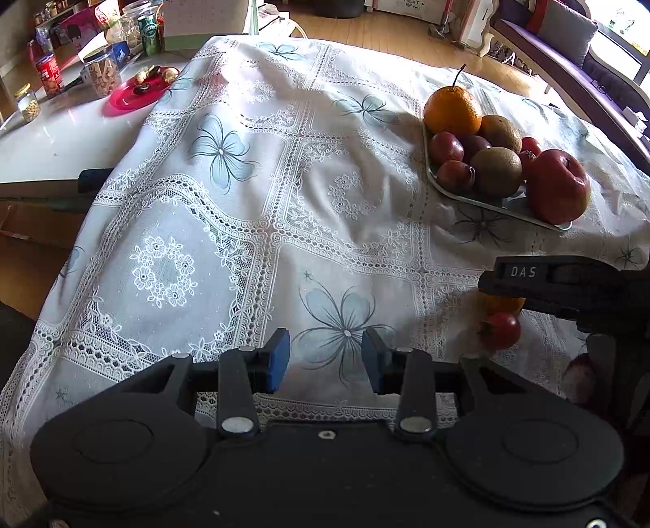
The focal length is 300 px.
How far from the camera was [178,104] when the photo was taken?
278 mm

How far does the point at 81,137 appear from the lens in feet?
1.51

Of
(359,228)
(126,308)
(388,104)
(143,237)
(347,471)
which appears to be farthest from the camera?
(388,104)

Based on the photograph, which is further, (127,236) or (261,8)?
(261,8)

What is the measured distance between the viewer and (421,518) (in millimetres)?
35

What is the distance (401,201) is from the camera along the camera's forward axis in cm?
26.6

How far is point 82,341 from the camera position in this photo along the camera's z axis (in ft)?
0.37

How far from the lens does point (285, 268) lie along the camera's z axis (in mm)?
215

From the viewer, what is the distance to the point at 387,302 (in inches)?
9.30

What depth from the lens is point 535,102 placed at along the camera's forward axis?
541mm

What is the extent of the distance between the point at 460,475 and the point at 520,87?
7.755ft

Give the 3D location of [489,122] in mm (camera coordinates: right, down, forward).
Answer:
(189, -166, 290)

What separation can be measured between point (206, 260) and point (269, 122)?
17.7 centimetres

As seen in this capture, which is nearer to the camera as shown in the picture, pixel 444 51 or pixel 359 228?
pixel 359 228

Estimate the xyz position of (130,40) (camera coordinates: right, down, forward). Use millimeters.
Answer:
(-627, -712, 601)

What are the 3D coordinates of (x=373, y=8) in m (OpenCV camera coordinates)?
(0.388, -2.186, 1.876)

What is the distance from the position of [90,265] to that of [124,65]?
0.85m

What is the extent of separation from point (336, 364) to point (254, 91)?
1.011 ft

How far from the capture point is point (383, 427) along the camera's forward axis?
0.198ft

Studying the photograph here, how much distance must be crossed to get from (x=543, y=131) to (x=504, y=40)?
5.424 ft

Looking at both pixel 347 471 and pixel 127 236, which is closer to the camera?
pixel 347 471

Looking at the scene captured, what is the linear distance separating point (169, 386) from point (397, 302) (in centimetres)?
19.4

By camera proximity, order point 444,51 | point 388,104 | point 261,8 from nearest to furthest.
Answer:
point 388,104
point 261,8
point 444,51
